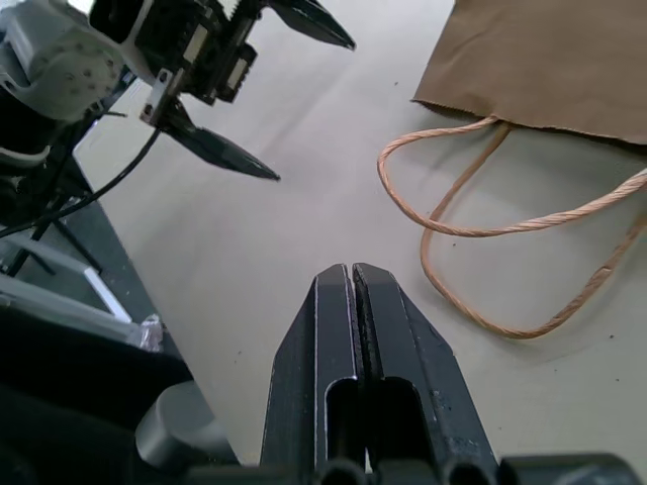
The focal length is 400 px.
### I'd like the distance from the camera to the surface at (163, 37). Use mm. Just the number.
209

### Which has the lower depth value, the surface at (539, 283) or the surface at (320, 172)?
surface at (539, 283)

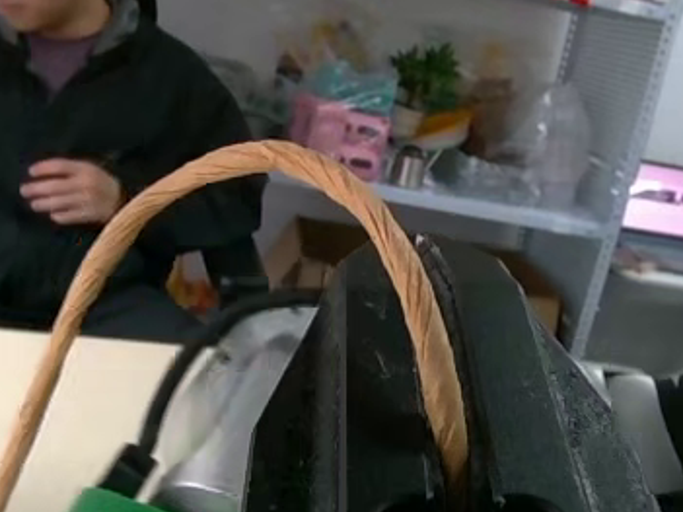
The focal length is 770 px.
### I'd like the distance from the camera to the surface at (448, 349). Use mm. Just the number.
68

### Which has the lower depth value, the surface at (431, 308) or the surface at (14, 24)?
surface at (431, 308)

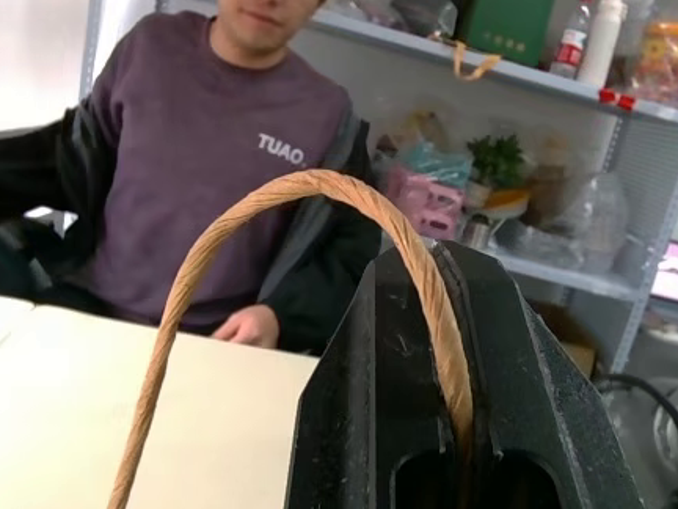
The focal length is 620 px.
### I'd like the distance from the camera to the surface at (306, 69). Use mm. Just the number.
918

### Which has the lower depth value, the surface at (18, 274) or the surface at (584, 21)?
surface at (18, 274)

